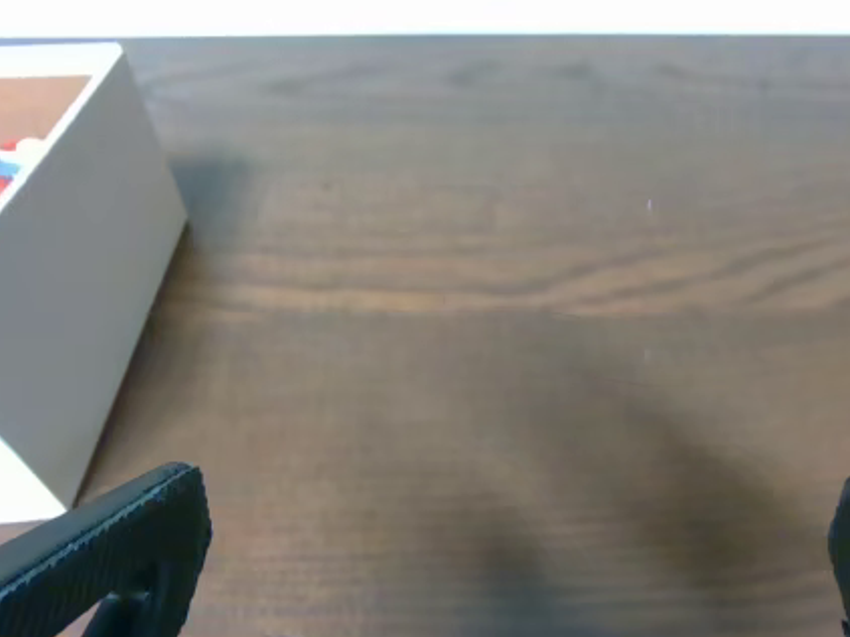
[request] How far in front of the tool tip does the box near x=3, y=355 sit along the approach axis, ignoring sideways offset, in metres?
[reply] Approx. 0.108 metres
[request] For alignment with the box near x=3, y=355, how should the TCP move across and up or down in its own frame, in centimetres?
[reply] Left: 16.4 centimetres / down: 3.6 centimetres
